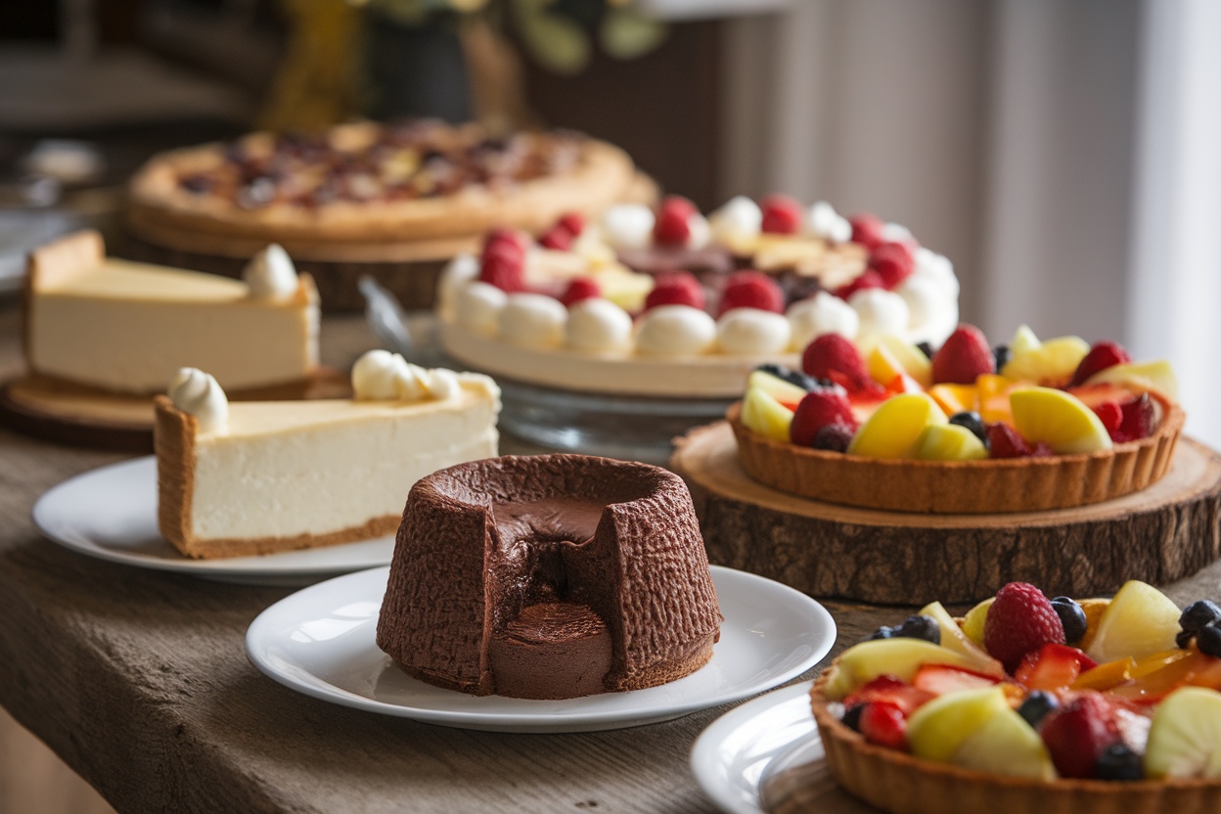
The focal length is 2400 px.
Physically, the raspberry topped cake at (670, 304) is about 202 millimetres in length.
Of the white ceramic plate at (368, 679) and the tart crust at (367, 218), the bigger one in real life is the tart crust.
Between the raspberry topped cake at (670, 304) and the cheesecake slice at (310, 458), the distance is 186 millimetres.
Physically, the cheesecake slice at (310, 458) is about 117 millimetres in length.
